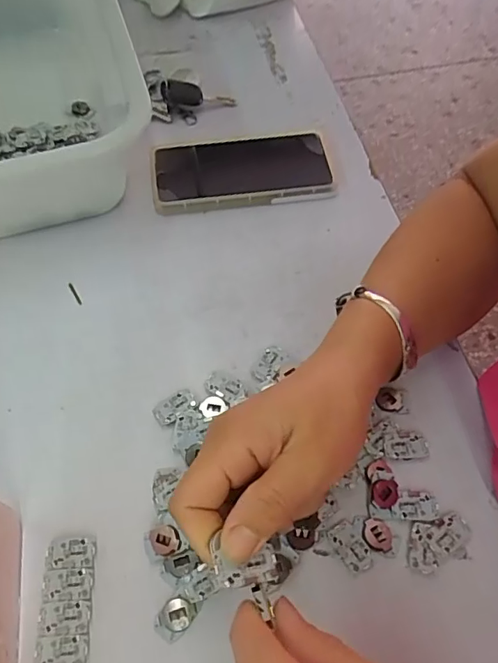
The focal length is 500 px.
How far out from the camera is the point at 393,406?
35.2cm

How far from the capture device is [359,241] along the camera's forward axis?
439 millimetres

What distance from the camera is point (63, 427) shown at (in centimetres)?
34.7

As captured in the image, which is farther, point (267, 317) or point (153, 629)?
point (267, 317)

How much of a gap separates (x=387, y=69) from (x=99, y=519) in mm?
1930

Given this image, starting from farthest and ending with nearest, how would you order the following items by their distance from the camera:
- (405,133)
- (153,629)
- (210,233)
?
1. (405,133)
2. (210,233)
3. (153,629)

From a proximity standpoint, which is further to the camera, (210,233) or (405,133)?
(405,133)

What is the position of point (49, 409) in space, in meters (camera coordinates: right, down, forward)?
(-0.146, 0.059, 0.356)

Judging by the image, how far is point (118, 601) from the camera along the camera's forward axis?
279 millimetres

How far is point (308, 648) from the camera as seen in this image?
0.193m

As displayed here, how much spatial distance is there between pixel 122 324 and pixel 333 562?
23.4 cm

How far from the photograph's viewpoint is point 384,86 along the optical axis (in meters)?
1.819

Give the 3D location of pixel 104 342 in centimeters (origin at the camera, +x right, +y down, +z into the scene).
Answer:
(-11.3, 1.1, 38.5)

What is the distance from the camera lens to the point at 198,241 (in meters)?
0.449

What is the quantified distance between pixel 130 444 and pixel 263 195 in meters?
0.253

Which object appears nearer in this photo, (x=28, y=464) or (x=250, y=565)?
(x=250, y=565)

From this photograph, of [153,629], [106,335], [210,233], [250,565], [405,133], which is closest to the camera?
[250,565]

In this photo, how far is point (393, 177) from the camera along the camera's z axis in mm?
1617

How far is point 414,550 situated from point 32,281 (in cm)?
35.8

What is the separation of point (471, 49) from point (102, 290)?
1963mm

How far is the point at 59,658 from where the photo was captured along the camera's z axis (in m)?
0.260

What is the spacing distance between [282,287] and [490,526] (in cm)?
22.8

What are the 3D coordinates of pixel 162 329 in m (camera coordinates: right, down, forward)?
(-0.069, 0.001, 0.393)
